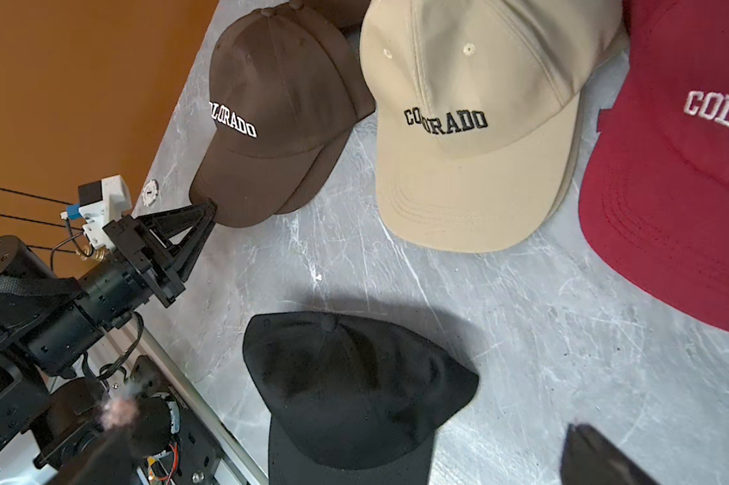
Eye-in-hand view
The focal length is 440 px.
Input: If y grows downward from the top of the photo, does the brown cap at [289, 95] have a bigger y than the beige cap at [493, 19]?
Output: yes
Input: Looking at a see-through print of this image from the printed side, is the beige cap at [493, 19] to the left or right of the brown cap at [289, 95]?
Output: right
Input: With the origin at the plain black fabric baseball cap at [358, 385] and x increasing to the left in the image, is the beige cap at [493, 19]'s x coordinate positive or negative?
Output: negative
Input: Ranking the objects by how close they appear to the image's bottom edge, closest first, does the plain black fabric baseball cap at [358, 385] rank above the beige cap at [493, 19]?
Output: yes
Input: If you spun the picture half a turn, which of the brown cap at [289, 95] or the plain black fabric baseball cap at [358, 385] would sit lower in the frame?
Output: the brown cap
